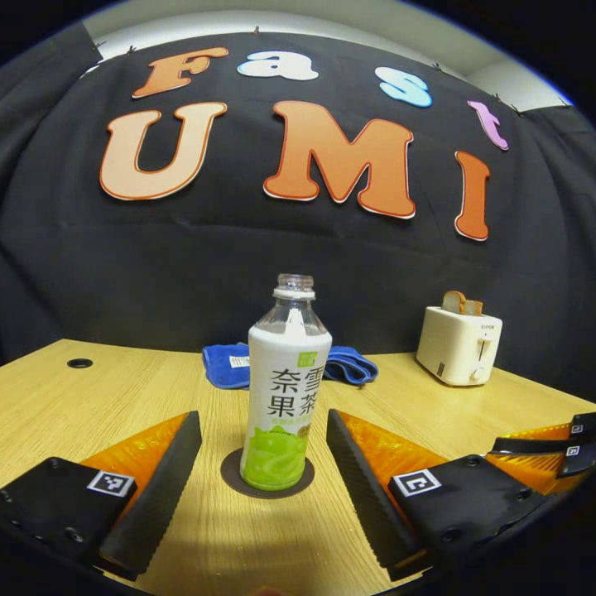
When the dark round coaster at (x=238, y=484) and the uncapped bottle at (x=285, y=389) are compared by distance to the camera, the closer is the uncapped bottle.
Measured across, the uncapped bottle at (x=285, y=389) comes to 0.051 m.
